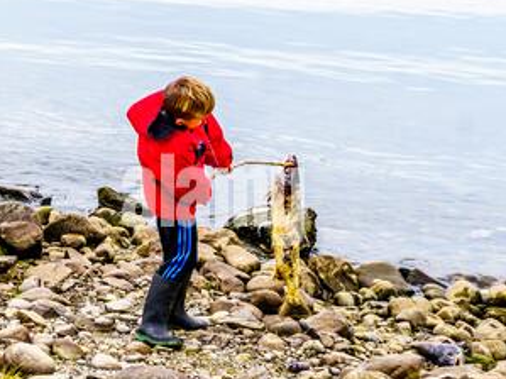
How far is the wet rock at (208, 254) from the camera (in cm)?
1104.7
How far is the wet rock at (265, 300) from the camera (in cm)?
895.3
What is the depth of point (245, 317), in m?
8.398
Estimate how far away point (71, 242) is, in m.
10.754
